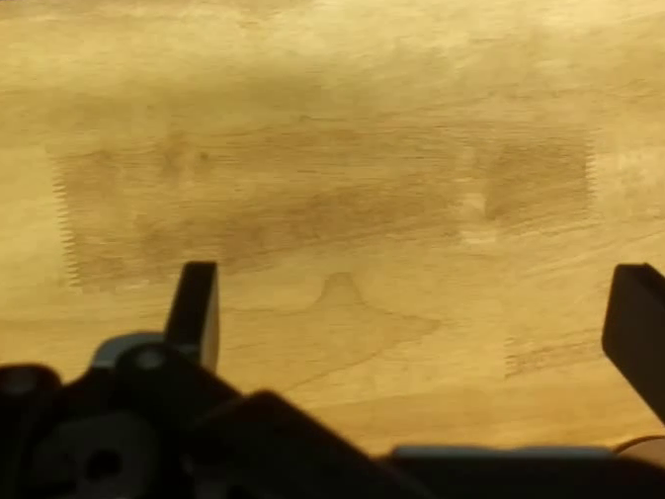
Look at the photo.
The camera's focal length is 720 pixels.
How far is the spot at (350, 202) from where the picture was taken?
369 millimeters.
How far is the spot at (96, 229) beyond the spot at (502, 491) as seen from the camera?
263 millimeters.
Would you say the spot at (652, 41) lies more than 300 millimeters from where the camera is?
Yes.
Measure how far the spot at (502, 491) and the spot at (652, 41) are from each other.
343 millimeters.
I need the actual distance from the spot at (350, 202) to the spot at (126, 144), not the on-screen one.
115 millimeters.
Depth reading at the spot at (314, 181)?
365 millimeters.
